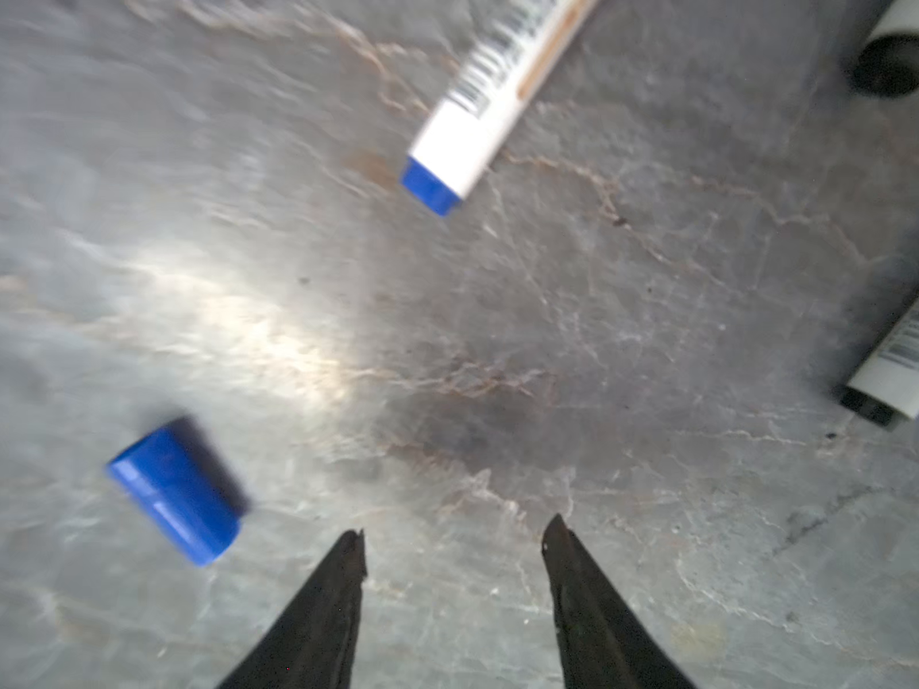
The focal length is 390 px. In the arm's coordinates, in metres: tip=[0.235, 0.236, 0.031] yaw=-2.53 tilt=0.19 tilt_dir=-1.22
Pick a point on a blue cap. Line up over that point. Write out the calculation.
Blue cap: pixel (177, 494)
Where the gripper would land: (449, 493)
Error right in the image ≈ -0.071 m
Error up in the image ≈ 0.008 m
Image right, in the arm's axes = (cos(yaw), sin(yaw)) = (cos(-2.53), sin(-2.53)) = (-0.819, -0.574)
Image up, in the arm's axes = (-sin(yaw), cos(yaw)) = (0.574, -0.819)
Move = error right × image right + error up × image up = -0.071 × (-0.819, -0.574) + 0.008 × (0.574, -0.819) = (0.063, 0.034) m
Goal = tip + move = (0.235, 0.236) + (0.063, 0.034) = (0.298, 0.270) m
Length of the move = √(0.063² + 0.034²) = 0.072 m
Lined up before the move (within 0.02 m)? 0.072 ≥ 0.02, so no
